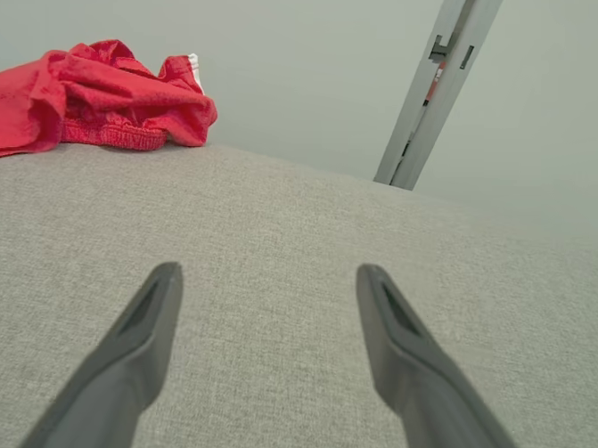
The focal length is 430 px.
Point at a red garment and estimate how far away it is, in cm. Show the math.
Location: (79, 96)
Edges: (41, 57), (49, 148)
Span in pixels = √((49 − 41)² + (148 − 57)²) = 91 px
Physical span ≈ 7.9 cm
Depth = focal length × physical span ÷ span in pixels = 430 × 7.9 ÷ 91 = 37.3 cm
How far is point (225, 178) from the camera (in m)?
0.383
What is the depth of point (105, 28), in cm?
66.0
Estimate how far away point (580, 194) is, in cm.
76.2
